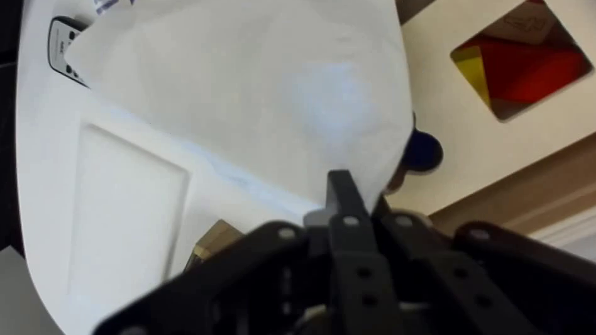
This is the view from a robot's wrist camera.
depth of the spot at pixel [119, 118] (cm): 41.1
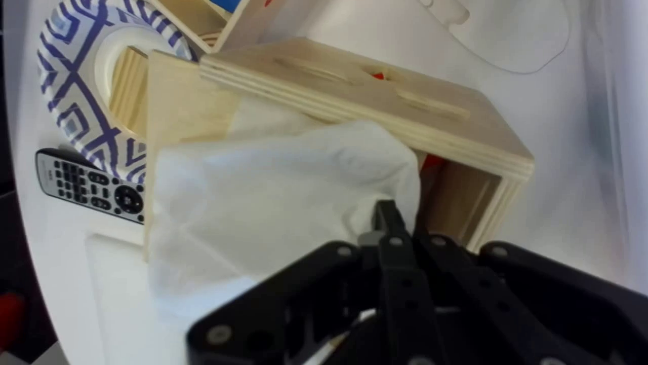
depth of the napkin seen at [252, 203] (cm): 16.8
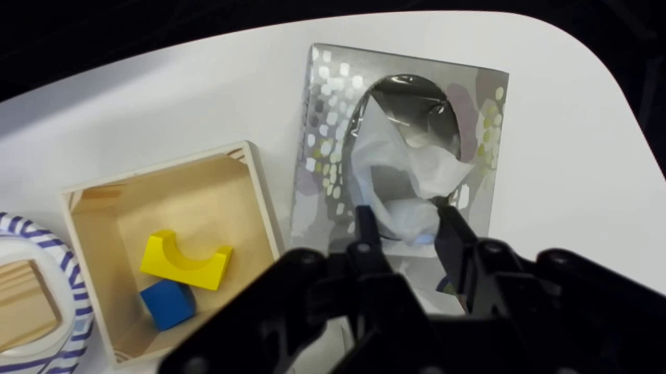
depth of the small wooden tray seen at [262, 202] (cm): 27.5
